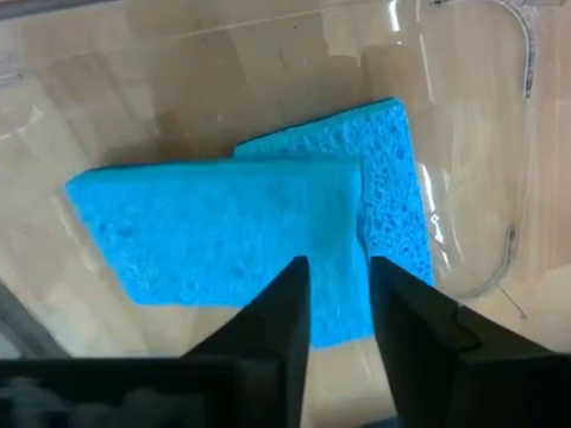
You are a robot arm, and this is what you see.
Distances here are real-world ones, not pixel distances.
Prompt: What is the distance between pixel [355, 80] and pixel [69, 208], measured point to point?
Response: About 132 mm.

Prompt: From this vantage point, how far off is pixel [303, 36]?
Response: About 141 mm.

Prompt: Where along the depth axis is pixel [313, 150], counting from the camera?
Response: About 133 mm.

